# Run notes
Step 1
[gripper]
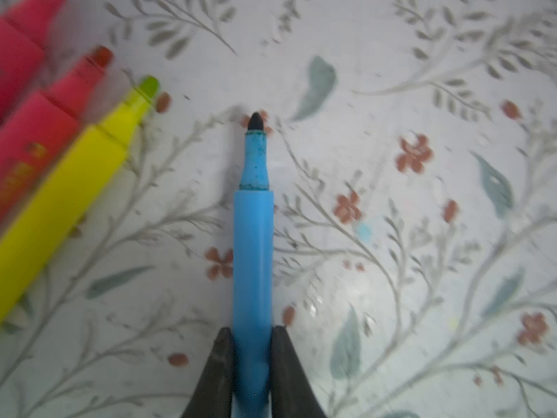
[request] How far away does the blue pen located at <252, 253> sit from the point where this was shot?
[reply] 82 millimetres
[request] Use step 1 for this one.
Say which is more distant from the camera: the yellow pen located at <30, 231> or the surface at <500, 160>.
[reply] The surface at <500, 160>
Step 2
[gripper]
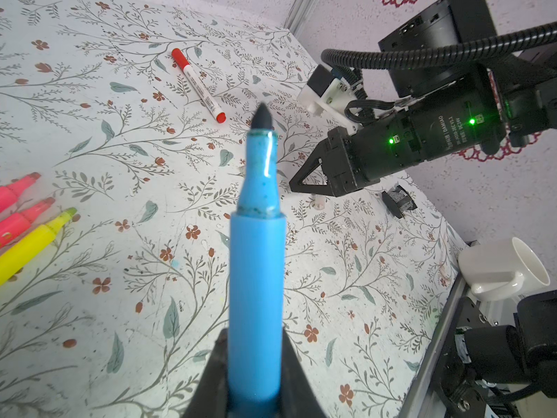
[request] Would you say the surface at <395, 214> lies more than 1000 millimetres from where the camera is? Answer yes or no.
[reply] No
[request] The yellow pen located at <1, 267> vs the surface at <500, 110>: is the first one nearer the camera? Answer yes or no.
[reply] Yes
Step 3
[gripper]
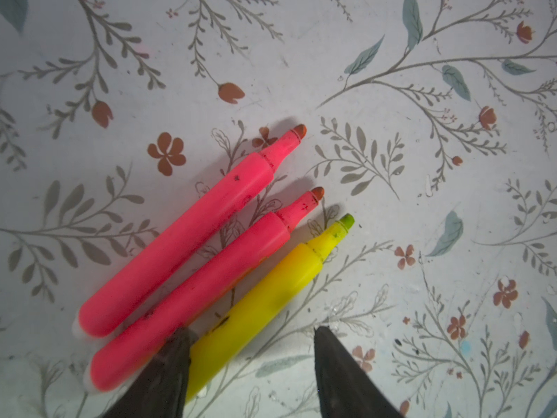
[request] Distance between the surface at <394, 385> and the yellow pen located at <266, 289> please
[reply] 91 millimetres
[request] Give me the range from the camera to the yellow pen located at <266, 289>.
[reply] 102 millimetres
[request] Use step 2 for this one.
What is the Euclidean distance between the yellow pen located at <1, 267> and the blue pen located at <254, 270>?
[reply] 217 millimetres
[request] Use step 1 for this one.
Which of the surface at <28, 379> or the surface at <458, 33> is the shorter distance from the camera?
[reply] The surface at <28, 379>
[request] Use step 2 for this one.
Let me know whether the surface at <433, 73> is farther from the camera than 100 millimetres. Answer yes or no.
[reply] Yes
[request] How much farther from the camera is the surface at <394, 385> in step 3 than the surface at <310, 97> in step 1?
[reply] 33 millimetres
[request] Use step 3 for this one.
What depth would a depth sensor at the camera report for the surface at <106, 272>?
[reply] 95 millimetres
